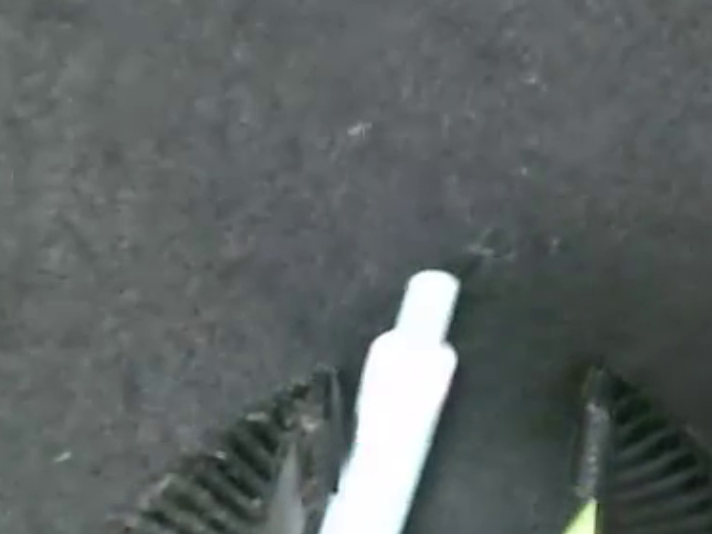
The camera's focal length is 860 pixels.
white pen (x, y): 369,481
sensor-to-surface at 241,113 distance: 4.3 inches.
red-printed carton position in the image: Not in the image.
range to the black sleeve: Not found.
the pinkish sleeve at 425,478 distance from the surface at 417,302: Not in frame.
